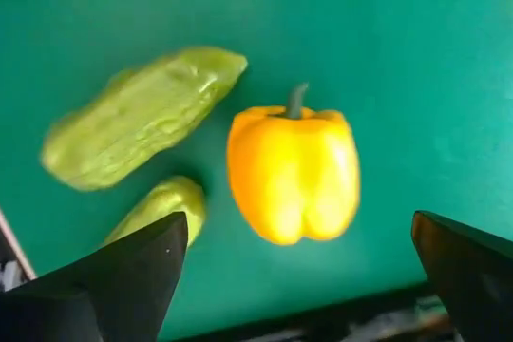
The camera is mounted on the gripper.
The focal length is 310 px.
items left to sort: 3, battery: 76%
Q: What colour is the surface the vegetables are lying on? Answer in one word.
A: Green
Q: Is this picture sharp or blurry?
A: Rather blurry and soft.
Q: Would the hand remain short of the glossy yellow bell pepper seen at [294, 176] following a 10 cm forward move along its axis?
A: no
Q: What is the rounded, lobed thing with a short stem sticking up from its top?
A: It is a bell pepper.
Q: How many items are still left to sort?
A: There are 3 items left to sort.
